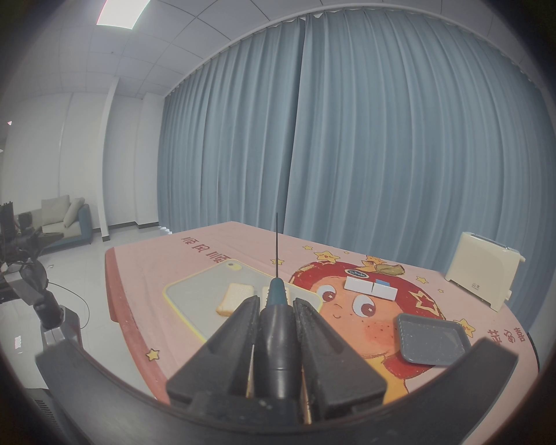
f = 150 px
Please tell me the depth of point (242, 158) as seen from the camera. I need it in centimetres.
Roughly 135.5 centimetres
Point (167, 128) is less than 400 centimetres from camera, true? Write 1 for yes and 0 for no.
1
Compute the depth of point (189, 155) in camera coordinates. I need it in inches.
Roughly 70.8 inches
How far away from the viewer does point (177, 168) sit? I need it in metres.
Roughly 2.037 metres
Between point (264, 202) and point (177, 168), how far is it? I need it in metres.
Roughly 1.803 metres
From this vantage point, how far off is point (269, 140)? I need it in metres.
Roughly 1.144 metres
